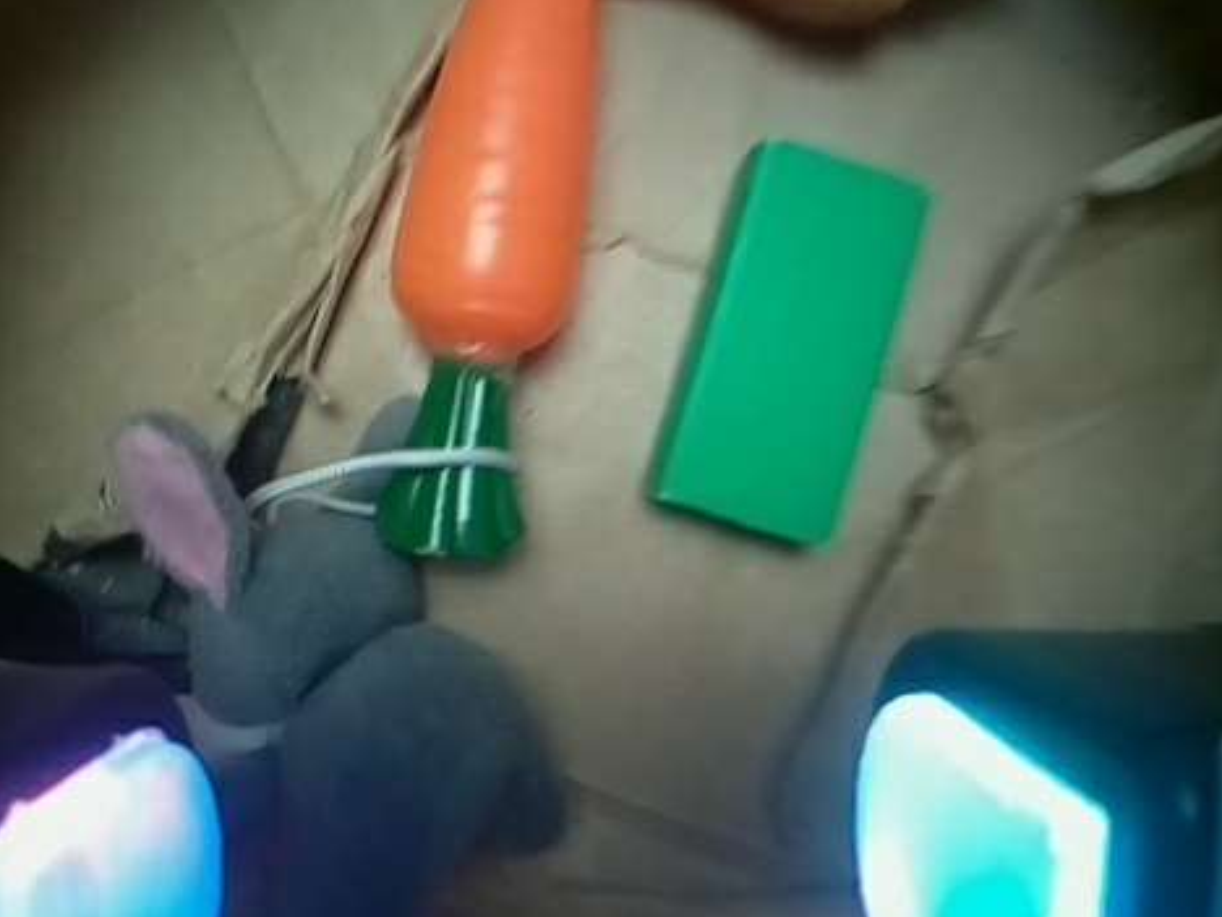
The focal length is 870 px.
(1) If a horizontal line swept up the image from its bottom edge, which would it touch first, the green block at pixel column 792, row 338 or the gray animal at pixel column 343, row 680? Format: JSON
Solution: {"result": "the gray animal"}
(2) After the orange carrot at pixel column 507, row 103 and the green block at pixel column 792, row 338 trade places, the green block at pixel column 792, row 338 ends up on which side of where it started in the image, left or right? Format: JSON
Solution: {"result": "left"}
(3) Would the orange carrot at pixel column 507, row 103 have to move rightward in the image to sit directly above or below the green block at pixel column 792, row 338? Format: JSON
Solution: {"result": "yes"}
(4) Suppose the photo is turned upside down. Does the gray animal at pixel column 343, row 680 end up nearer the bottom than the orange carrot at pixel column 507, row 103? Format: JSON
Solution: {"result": "no"}
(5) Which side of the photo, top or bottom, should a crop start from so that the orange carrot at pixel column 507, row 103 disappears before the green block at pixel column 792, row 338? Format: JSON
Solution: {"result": "top"}
